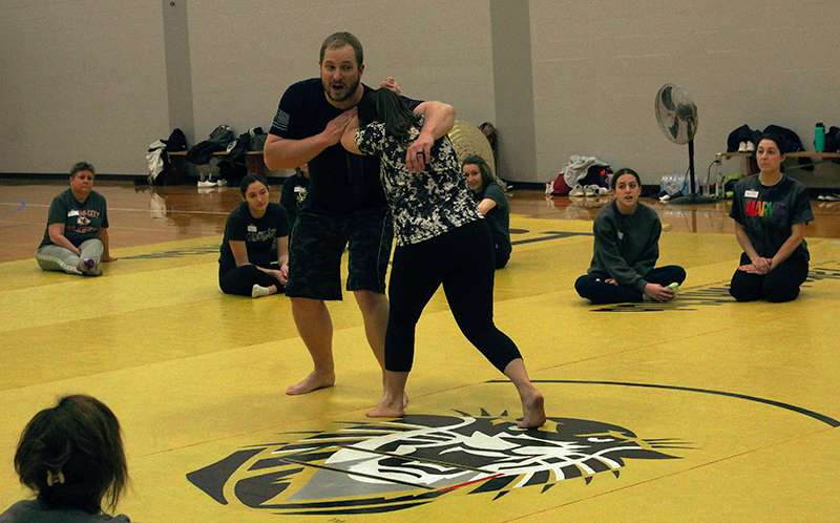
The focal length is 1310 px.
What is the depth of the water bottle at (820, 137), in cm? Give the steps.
Edge pixels: (820, 122), (818, 152)
True size ≈ 34.0 cm
Size in the image = √((820 − 818)² + (152 − 122)²) = 30 px
Depth = focal length × true size / size in the image = 1310 × 34.0 / 30 = 1484.7 cm
